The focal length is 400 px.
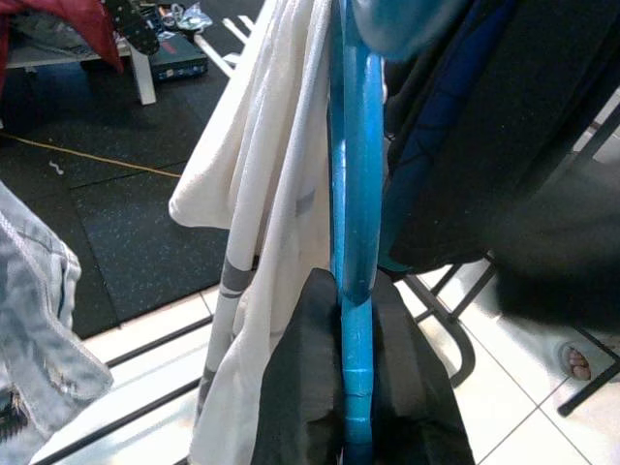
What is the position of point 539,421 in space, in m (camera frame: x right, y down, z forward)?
(0.485, 0.403, 0.819)

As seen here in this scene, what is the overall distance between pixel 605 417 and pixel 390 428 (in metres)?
1.074

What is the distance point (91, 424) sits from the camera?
66.3cm

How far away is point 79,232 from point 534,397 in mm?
1086

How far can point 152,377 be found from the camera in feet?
2.408

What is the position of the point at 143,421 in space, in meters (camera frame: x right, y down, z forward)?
(-0.290, 0.335, 0.684)

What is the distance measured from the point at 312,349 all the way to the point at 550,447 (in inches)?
38.08

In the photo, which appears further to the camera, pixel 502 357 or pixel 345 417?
pixel 502 357

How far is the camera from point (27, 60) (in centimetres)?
101.8

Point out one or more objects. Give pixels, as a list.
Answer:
- blue hanger [351, 194]

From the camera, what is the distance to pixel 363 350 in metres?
0.066

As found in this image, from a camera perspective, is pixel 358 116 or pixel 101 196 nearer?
pixel 358 116

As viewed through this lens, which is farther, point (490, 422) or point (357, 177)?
point (490, 422)

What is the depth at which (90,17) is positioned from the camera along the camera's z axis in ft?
2.848

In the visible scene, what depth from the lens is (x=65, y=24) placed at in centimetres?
94.2

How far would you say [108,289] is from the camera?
0.822m

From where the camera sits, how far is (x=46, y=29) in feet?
3.147

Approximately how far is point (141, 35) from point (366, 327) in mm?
1040
